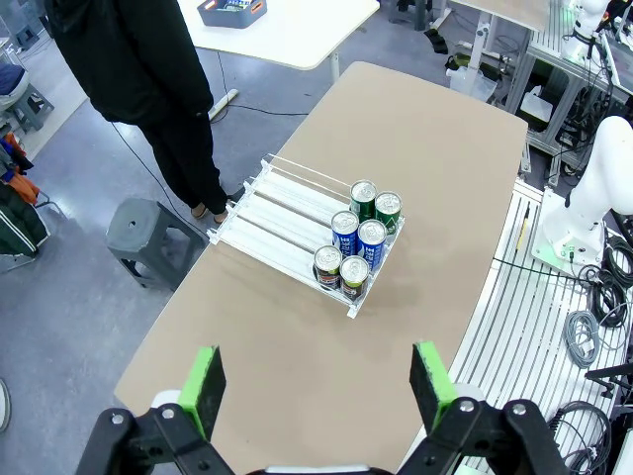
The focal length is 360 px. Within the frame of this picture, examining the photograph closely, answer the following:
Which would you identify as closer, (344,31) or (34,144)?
(344,31)

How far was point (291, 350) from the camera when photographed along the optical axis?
689 mm

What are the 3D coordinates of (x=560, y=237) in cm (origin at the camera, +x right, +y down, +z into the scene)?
(66.0, -0.8, 81.3)

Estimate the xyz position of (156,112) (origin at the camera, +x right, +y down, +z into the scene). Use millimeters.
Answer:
(-542, -429, 1060)

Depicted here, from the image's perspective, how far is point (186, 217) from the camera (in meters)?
1.930

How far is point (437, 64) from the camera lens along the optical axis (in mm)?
2404

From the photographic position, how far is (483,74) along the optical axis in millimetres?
2243

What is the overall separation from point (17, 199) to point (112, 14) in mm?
1600

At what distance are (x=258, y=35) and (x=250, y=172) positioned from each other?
0.946m

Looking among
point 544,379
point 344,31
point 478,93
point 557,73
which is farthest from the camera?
point 478,93

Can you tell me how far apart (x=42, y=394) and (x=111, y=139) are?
187.4 centimetres

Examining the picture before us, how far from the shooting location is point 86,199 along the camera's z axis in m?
2.079

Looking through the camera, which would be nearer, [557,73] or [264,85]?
[557,73]

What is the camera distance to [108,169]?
2181 mm

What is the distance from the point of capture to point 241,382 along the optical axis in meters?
0.665

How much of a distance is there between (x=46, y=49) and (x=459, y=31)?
5147 mm

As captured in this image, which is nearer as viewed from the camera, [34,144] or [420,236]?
[420,236]

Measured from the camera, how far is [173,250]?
5.842ft

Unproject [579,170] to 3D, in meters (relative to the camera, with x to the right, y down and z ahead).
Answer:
(1.667, -0.442, 1.809)

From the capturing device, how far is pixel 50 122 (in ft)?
8.473

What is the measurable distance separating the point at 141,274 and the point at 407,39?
8.721 feet

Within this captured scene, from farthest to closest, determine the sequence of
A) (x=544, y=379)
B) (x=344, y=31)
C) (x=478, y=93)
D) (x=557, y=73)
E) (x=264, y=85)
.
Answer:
(x=264, y=85), (x=478, y=93), (x=557, y=73), (x=344, y=31), (x=544, y=379)

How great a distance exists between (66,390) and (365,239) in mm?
1889
